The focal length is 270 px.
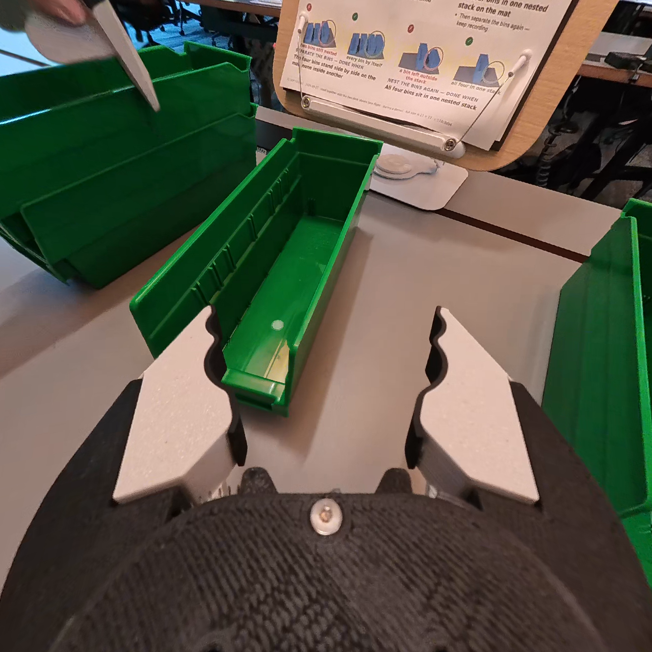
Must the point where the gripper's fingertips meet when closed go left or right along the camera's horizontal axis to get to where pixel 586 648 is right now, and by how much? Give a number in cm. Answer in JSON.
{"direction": "right", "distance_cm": 3.5}

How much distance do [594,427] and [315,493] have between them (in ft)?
0.59

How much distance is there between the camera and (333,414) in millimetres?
230

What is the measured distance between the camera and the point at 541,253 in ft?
1.19

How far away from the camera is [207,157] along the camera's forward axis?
0.32 metres

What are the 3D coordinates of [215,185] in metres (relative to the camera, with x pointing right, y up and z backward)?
(-0.143, 0.182, -0.354)

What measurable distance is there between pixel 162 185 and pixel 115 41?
0.360 ft

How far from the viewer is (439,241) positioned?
1.206 ft

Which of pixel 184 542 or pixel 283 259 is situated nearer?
pixel 184 542

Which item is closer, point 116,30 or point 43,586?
point 43,586

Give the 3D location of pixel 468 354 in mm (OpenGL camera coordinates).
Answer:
(49, -10, -94)

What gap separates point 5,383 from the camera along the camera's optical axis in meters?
0.23

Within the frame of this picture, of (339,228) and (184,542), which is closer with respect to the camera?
(184,542)

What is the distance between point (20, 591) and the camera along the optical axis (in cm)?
4.4

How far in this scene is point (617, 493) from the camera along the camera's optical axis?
0.421ft

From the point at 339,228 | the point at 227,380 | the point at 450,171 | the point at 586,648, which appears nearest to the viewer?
the point at 586,648

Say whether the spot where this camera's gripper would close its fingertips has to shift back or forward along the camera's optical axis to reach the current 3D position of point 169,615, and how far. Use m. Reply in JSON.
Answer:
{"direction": "back", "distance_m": 0.114}

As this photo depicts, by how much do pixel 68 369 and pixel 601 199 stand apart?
267.3 centimetres

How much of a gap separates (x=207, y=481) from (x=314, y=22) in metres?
0.48

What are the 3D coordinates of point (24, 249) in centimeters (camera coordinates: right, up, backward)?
(-26.7, 6.8, -24.2)

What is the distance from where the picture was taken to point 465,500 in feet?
0.20

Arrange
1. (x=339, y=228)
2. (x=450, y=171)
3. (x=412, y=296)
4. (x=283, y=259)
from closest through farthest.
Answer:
(x=412, y=296) → (x=283, y=259) → (x=339, y=228) → (x=450, y=171)

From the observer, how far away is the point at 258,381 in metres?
0.19

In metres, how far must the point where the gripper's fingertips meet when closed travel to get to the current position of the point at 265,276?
0.18

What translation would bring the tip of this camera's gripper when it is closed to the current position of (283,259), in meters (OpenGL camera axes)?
(-0.052, 0.066, -0.181)

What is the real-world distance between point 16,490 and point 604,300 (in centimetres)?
45.7

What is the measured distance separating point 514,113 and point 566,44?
0.06m
